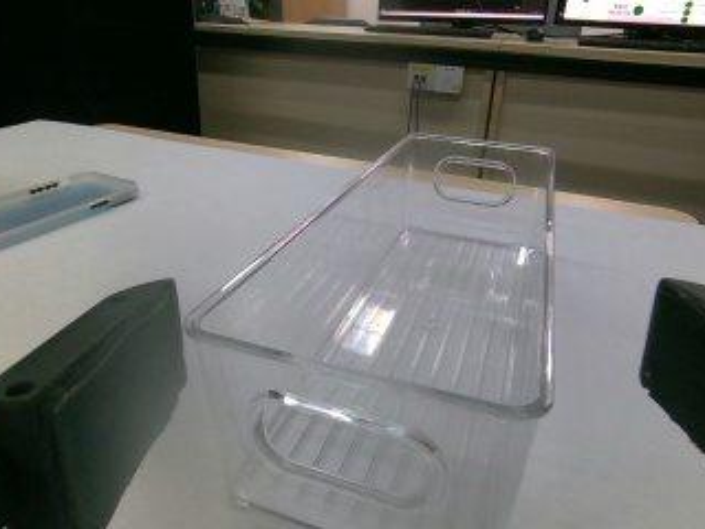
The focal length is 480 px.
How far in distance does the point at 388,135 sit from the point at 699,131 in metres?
0.895

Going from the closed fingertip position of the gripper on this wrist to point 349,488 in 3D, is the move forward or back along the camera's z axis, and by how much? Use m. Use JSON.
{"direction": "forward", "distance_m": 0.034}

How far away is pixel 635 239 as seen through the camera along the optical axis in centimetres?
36.4

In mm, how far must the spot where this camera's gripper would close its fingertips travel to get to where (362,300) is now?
169

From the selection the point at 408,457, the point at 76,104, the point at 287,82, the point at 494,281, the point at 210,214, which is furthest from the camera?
the point at 287,82

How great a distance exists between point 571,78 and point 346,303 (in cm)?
135.6

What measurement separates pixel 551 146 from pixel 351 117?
647mm

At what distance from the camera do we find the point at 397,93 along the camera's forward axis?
59.56 inches

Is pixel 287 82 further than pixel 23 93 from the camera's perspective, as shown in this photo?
Yes

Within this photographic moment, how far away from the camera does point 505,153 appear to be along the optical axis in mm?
319

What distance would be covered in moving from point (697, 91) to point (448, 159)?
1313 millimetres

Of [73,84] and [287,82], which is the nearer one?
[73,84]

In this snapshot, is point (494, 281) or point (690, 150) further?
point (690, 150)

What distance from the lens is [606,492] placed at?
17.5 cm

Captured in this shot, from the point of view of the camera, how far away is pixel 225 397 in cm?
13.9

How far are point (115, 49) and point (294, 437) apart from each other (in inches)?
52.20

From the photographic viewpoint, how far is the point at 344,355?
237 mm

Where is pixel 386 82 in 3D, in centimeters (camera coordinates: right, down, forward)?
(10.9, -57.5, 150.8)

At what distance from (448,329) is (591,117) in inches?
53.57

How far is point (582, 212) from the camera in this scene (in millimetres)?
410

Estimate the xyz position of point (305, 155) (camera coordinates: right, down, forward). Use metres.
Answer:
(-0.060, -0.140, 0.615)

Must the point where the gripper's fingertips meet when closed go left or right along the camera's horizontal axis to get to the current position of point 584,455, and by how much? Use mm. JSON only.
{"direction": "right", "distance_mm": 81}

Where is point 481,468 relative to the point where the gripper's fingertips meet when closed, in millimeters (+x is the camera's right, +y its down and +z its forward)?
(19, 44, 4)

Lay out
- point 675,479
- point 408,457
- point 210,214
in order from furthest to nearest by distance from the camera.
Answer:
point 210,214 > point 675,479 > point 408,457

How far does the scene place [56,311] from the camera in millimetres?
267

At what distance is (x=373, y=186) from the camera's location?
0.271 metres

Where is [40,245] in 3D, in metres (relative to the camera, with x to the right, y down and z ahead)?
(-0.215, -0.013, 0.336)
